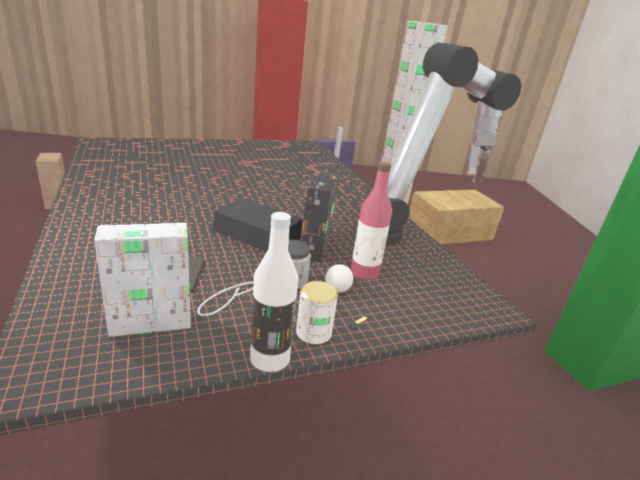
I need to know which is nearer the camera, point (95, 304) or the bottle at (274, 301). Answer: bottle at (274, 301)
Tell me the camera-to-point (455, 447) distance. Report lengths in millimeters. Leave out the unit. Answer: 1618
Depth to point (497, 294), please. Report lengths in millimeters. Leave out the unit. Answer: 1128
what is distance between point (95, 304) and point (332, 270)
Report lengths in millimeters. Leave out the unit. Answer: 521
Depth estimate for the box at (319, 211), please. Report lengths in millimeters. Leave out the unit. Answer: 1105
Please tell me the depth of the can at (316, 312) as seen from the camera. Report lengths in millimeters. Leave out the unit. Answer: 838
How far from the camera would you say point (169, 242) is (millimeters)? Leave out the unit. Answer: 778
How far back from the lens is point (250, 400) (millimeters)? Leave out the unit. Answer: 1704
